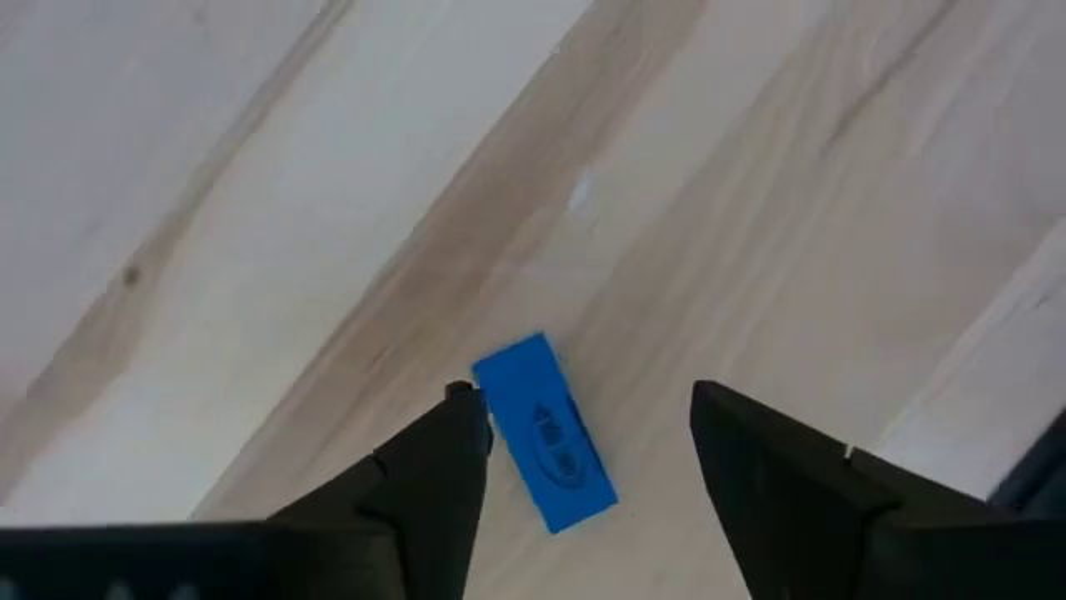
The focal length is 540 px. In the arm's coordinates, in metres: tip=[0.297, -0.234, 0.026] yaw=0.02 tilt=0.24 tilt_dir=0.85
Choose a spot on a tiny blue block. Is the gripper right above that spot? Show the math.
Tiny blue block: pixel (545, 429)
Where the gripper would land: (559, 362)
Offset right in the image ≈ -0.003 m
Offset up in the image ≈ -0.017 m
Image right, in the arm's axes = (cos(yaw), sin(yaw)) = (cos(0.02), sin(0.02)) = (1.000, 0.020)
Image up, in the arm's axes = (-sin(yaw), cos(yaw)) = (-0.020, 1.000)
Move = offset right × image right + offset up × image up = -0.003 × (1.000, 0.020) + (-0.017) × (-0.020, 1.000) = (-0.003, -0.017) m
New position = tip + move = (0.297, -0.234) + (-0.003, -0.017) = (0.294, -0.251) m
Length of the move = √((-0.003)² + (-0.017)²) = 0.017 m
Lined up (within 0.02 m)? 0.017 < 0.02, so yes
